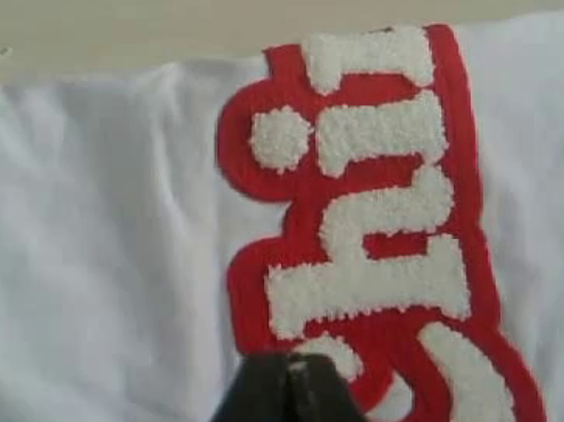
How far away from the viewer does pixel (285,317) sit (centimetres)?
25.8cm
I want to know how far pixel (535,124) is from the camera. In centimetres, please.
29.7cm
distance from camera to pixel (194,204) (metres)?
0.269m
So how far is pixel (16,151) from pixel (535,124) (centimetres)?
19.3cm
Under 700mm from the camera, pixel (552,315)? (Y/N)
Y
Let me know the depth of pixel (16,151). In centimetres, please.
26.9cm
